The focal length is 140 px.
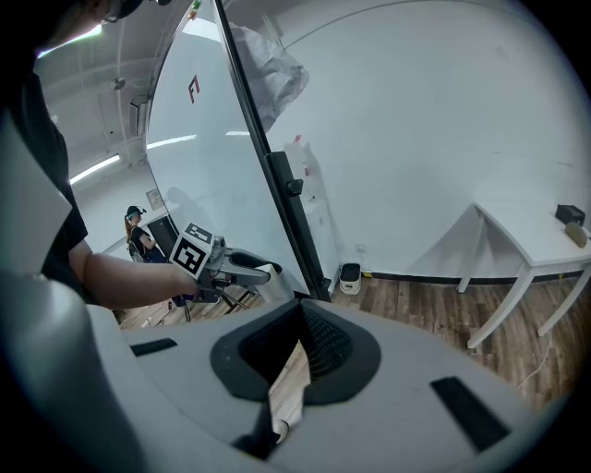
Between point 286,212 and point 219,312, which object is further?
point 219,312

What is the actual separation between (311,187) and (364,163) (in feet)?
1.456

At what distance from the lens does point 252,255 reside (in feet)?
1.060

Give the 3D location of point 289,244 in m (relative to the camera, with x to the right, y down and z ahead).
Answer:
(-0.014, 0.021, 0.275)

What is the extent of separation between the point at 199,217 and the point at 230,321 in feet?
1.812

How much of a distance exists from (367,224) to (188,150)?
3.767 ft

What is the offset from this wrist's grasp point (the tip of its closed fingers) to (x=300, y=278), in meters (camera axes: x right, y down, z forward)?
(0.016, 0.051, 0.208)

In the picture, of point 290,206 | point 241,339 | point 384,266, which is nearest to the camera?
point 241,339

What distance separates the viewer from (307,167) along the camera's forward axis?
1.042 metres

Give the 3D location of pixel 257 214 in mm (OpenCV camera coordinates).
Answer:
(-83, -39, 283)

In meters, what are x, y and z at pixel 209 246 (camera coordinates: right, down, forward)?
(-0.157, 0.023, 0.226)

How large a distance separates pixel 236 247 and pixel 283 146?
0.980 m

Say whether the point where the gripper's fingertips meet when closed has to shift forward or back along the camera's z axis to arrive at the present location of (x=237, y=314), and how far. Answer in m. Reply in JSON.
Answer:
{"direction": "back", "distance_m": 0.030}

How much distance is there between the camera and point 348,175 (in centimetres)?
92.6

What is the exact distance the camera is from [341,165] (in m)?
0.916

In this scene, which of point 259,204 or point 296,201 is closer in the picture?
point 296,201

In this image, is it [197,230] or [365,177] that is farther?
[365,177]

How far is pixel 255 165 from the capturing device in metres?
0.219

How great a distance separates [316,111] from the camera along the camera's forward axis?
78.8 cm

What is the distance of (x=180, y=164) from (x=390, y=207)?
3.903 ft

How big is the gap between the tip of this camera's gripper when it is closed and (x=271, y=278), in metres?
0.190

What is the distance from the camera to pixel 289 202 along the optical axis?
0.207 m

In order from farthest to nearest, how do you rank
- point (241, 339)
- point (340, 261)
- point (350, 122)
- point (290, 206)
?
1. point (340, 261)
2. point (350, 122)
3. point (290, 206)
4. point (241, 339)

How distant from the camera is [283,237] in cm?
27.5

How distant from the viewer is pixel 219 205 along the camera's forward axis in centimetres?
35.1

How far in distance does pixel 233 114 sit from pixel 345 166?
895mm

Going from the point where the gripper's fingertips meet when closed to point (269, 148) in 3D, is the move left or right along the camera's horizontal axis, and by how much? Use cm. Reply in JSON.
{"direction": "left", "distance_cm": 3.5}
